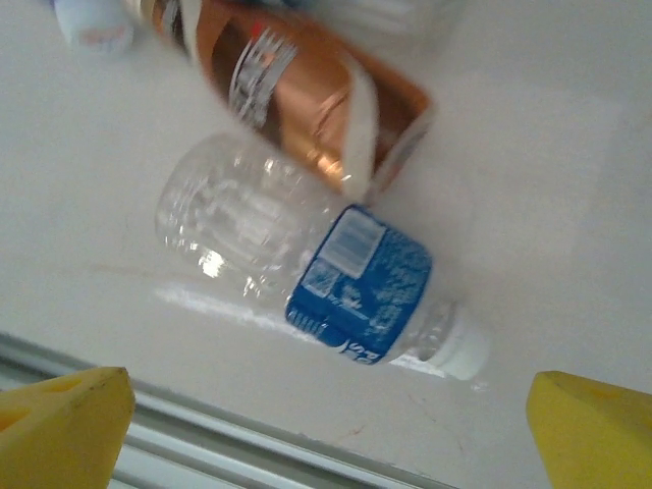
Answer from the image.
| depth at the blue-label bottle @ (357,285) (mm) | 162 |
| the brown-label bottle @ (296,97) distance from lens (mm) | 158 |
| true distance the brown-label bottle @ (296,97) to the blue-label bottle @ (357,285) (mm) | 79 |
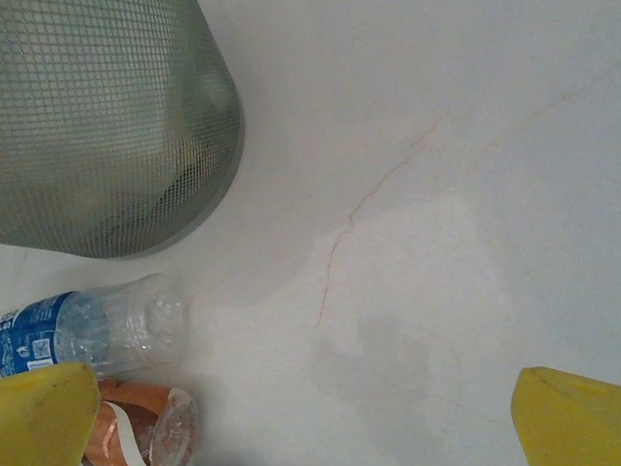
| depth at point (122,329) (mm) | 273 |
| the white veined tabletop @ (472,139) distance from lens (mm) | 324 |
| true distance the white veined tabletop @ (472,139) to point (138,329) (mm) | 277 |
